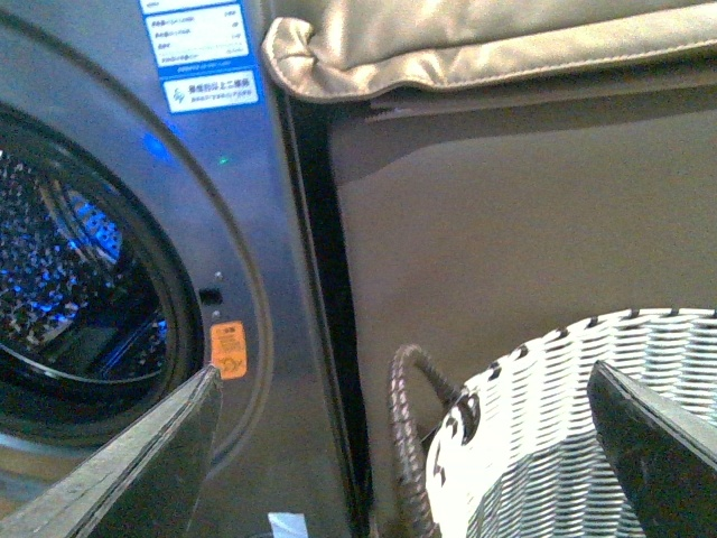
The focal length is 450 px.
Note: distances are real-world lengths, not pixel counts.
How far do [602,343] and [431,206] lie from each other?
18.4 cm

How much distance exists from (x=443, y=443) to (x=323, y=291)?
17.6 centimetres

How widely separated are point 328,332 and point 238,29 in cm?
24.4

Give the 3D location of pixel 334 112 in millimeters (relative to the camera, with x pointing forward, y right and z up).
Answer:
(312, -17, 113)

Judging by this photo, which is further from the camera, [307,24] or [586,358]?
[586,358]

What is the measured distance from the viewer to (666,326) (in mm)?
364

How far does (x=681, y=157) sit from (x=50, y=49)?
1.385ft

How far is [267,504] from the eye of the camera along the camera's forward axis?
0.480 metres

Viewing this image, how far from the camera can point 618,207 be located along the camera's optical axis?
12.67 inches

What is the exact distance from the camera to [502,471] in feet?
1.218

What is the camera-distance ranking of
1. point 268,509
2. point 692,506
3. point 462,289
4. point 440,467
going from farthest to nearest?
point 268,509 > point 462,289 > point 440,467 > point 692,506

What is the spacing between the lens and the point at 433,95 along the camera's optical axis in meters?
0.292

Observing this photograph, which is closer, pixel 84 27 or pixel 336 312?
pixel 84 27

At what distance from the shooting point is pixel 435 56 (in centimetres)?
26.8

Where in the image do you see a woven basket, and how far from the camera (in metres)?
(560, 426), 0.391 metres

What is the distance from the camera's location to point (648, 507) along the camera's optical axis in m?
0.083

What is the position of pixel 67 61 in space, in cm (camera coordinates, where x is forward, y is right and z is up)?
(28.4, -18.7, 13.7)

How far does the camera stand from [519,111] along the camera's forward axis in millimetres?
296
